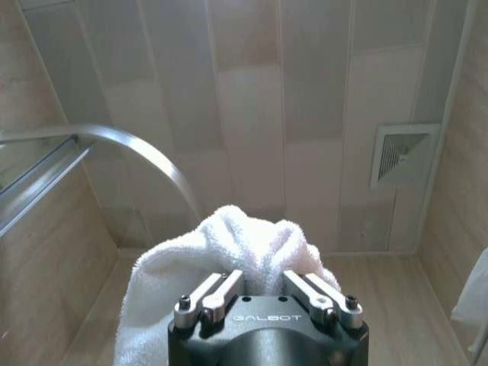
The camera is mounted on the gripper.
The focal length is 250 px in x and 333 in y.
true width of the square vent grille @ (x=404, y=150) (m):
0.28
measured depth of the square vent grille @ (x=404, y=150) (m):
1.29
